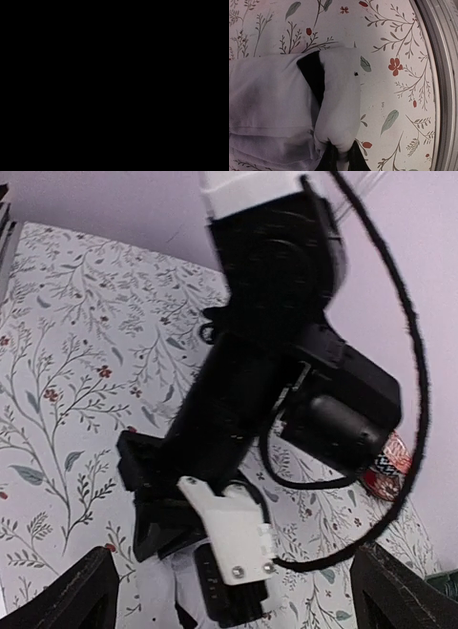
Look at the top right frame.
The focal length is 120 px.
Work out how far the gripper fingertips are from the white briefs at (282, 106). Give it in inches. No need to be exact.

Around 2 inches to the white briefs at (282, 106).

